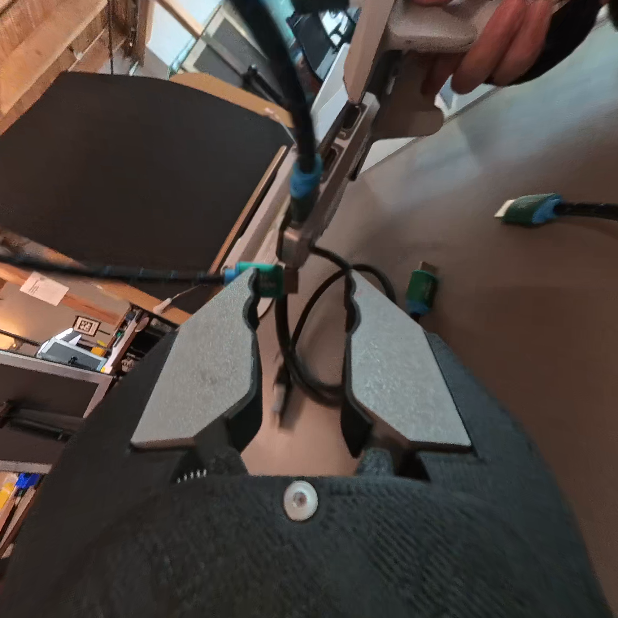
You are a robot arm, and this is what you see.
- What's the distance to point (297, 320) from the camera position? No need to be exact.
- 35 cm
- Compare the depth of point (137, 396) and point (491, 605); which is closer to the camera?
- point (491, 605)
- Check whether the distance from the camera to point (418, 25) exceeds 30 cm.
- no
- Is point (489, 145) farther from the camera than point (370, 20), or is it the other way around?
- point (489, 145)
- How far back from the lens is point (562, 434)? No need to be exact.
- 13 cm
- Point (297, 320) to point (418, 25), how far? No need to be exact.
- 27 cm
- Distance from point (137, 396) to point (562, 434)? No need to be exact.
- 17 cm
